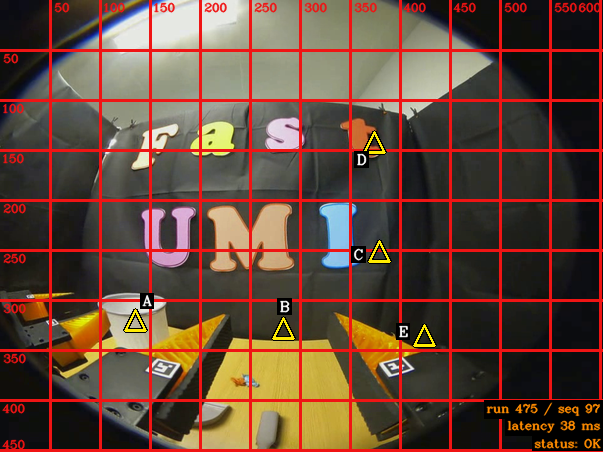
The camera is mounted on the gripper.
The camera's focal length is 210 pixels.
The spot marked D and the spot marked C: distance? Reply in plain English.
The spot marked C lies at a distance from the spot marked D of about 55.5 cm.

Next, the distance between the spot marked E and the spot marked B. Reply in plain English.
Going straight from the spot marked E to the spot marked B covers 62.7 cm.

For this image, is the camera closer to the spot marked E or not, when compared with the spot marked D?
Yes.

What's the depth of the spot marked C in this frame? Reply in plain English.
Relative to the camera, the spot marked C sits at a depth of 75.0 cm.

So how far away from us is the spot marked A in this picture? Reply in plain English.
From where the picture was taken, the spot marked A is about 29.0 cm away.

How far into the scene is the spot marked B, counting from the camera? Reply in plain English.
The range from the camera to the spot marked B is 68.0 cm.

